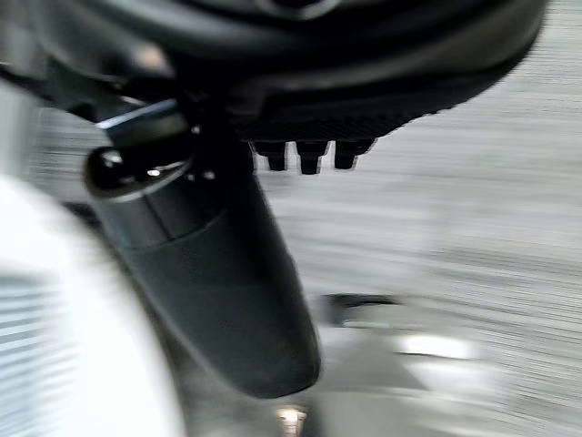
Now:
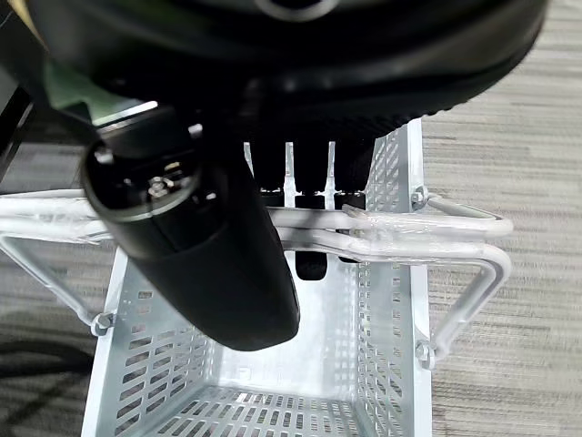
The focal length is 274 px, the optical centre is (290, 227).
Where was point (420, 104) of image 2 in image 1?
on the gripper
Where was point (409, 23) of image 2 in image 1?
on the gripper
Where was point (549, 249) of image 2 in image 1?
out of view
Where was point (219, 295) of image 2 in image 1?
on the gripper
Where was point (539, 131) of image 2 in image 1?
out of view
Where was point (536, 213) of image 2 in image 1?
out of view
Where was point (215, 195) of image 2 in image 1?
on the gripper
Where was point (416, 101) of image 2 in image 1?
on the gripper
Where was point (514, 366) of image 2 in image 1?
out of view
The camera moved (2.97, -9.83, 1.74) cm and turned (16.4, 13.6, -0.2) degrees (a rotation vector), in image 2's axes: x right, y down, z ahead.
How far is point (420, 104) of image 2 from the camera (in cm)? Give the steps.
Match in image 1: it moves with the camera, so can't triangulate
Depth by eye ≈ 6.3 cm
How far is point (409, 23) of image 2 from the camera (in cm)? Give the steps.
Match in image 1: it moves with the camera, so can't triangulate
Depth by eye ≈ 4.8 cm
